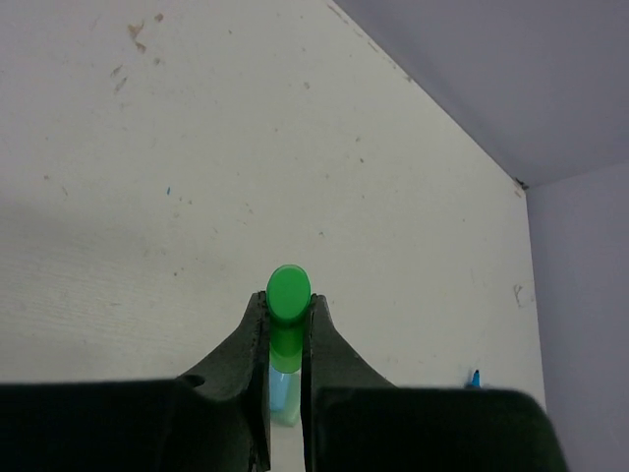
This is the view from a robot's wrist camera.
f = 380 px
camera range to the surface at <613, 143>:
71.4 cm.
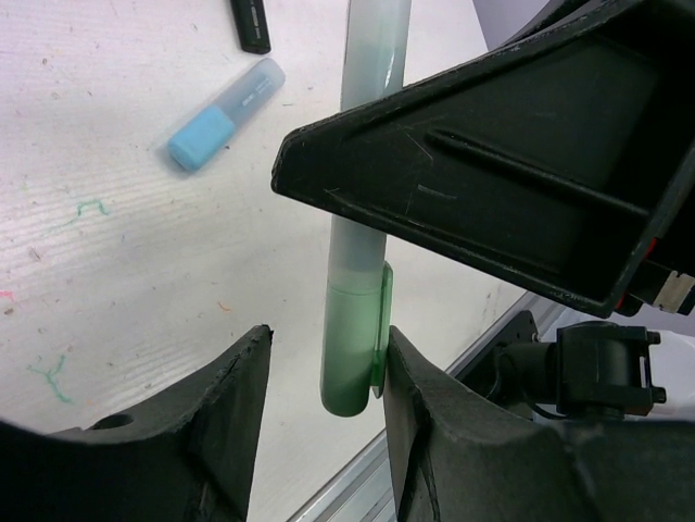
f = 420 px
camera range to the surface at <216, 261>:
27.4 cm.
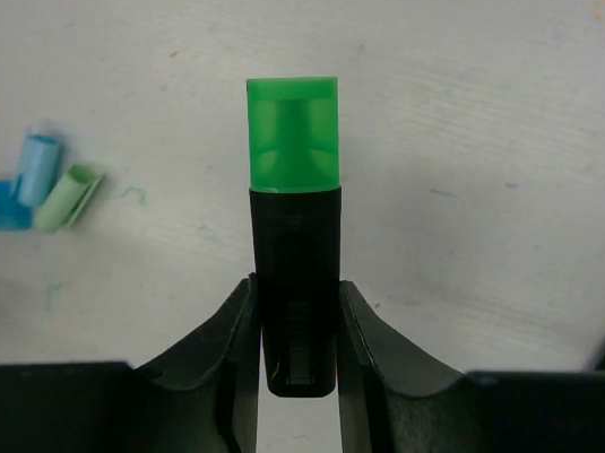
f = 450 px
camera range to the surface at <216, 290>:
25.2 cm.
